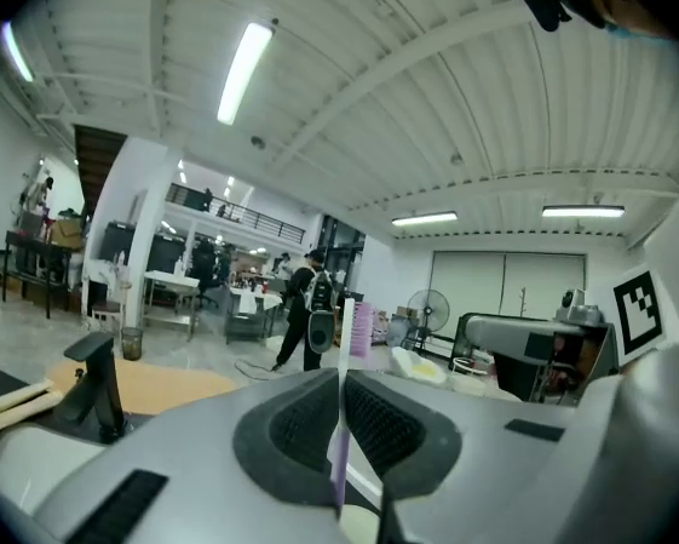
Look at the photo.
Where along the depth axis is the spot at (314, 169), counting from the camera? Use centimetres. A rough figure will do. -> The spot at (314, 169) sits about 274 cm away.
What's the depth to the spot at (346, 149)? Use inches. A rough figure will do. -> Approximately 86 in.
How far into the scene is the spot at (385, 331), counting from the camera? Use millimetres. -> The camera is 4232 mm from the spot at (385, 331).
